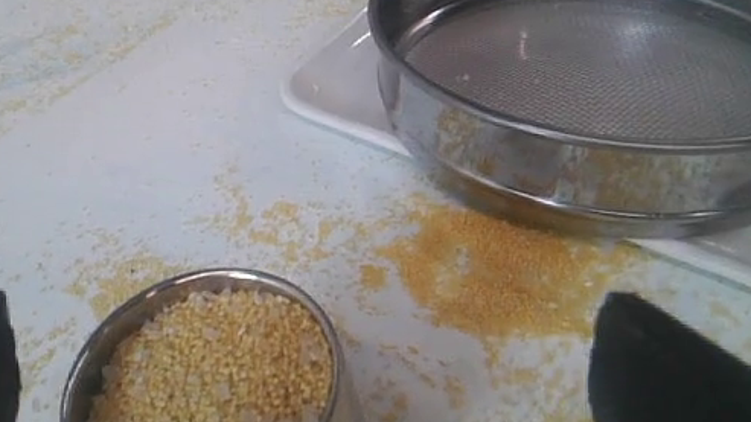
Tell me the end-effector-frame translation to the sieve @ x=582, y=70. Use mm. 142 mm right, 26 mm down, 267 mm forward
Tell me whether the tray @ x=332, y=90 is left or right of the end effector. right
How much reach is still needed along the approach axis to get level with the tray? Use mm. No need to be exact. roughly 276 mm
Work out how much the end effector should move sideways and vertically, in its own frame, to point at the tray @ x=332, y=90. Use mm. 17 mm right, 39 mm down
